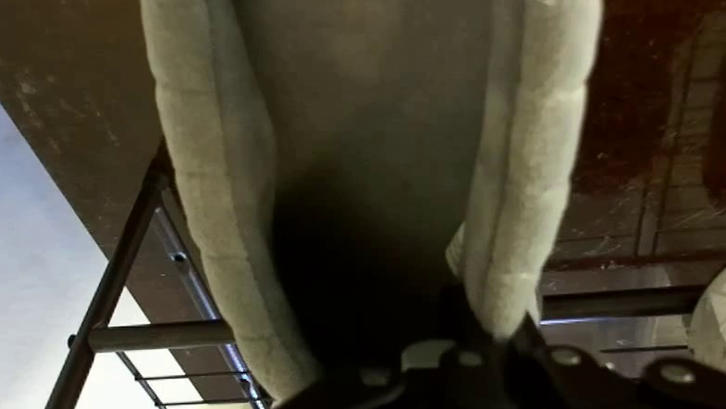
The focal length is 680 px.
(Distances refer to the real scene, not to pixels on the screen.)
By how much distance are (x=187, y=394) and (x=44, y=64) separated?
16.19 inches

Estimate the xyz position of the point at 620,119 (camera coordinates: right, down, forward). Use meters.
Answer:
(0.162, -0.053, 0.433)

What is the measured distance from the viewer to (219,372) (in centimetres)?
62.7

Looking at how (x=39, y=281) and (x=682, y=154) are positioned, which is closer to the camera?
(x=682, y=154)

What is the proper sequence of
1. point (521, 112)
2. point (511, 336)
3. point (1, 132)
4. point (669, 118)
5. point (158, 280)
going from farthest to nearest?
point (1, 132) > point (158, 280) > point (669, 118) > point (511, 336) > point (521, 112)

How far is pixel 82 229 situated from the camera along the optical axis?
3.120 ft

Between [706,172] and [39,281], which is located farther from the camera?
[39,281]

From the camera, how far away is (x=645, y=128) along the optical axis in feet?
1.432

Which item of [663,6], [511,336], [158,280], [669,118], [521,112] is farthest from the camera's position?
[158,280]

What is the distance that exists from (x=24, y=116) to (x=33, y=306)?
463 mm

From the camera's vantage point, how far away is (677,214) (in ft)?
1.600

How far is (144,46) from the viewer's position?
16.36 inches

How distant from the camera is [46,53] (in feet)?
1.384

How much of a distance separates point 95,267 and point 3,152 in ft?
0.758

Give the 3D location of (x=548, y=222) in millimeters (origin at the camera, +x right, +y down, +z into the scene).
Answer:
(35, 3, 128)

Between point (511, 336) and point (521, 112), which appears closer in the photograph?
point (521, 112)

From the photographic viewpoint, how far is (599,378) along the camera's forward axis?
11.9 centimetres

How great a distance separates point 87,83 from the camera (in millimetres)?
436

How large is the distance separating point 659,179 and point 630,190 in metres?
0.020

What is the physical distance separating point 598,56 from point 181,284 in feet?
1.162

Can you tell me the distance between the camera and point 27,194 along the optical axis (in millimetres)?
842

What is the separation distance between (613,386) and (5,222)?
82.9cm

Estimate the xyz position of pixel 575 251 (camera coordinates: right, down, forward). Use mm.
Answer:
(163, 36, 520)
